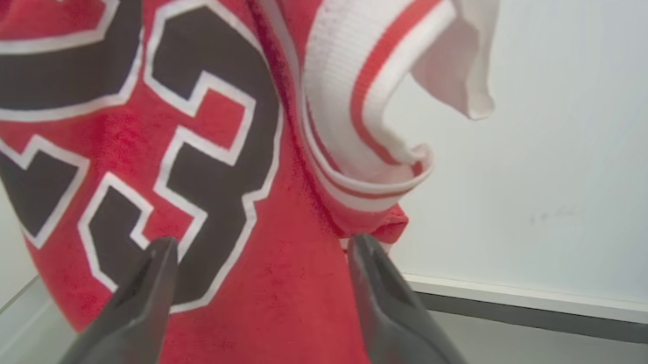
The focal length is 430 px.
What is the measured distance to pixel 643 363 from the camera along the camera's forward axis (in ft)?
1.905

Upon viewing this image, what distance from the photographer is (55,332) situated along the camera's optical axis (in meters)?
0.781

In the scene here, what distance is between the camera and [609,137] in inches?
19.44

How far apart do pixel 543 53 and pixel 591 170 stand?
14.8 cm

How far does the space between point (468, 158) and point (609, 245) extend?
202 mm

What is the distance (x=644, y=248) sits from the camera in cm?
54.0

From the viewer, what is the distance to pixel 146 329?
0.080m

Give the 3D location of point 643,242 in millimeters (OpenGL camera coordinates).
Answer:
(380, -73, -537)

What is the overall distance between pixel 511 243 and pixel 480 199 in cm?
7.8

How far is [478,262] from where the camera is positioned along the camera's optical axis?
2.076ft

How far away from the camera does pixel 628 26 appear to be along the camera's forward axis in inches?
17.28

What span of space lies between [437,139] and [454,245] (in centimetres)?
16.8

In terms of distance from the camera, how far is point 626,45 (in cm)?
44.7

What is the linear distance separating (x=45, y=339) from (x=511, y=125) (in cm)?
87.7

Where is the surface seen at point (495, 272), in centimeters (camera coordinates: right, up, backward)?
(24.5, -13.1, -63.1)

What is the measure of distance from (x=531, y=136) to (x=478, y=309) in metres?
0.289

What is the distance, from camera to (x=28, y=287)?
80.0 centimetres

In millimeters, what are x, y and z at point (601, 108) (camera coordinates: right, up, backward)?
(292, 76, -482)
